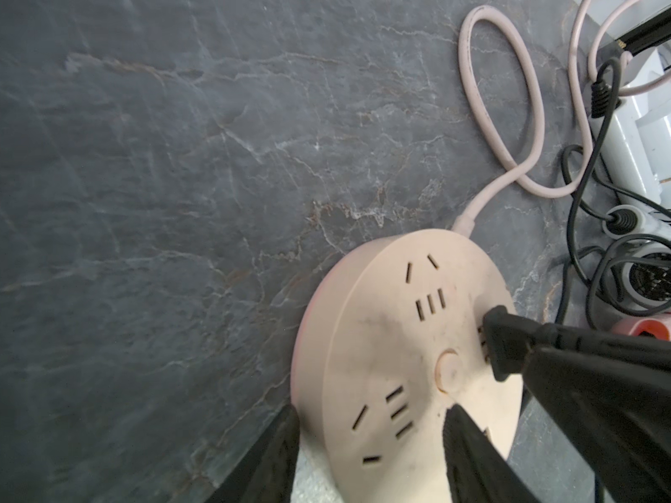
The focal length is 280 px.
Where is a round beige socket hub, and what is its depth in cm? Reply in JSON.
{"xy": [389, 355], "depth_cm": 9.6}
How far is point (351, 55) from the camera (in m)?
0.135
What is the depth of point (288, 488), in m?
0.082
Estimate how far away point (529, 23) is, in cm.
24.6
